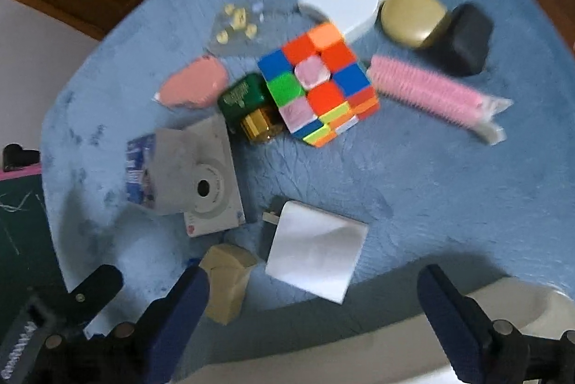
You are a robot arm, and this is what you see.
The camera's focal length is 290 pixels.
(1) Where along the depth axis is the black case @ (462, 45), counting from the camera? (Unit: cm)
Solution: 15.6 centimetres
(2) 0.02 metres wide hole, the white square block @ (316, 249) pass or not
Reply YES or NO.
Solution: NO
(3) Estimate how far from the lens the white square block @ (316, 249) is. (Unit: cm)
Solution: 17.5 centimetres
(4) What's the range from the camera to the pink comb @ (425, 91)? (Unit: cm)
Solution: 16.9 centimetres
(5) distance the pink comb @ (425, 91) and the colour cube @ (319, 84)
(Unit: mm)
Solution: 72 millimetres
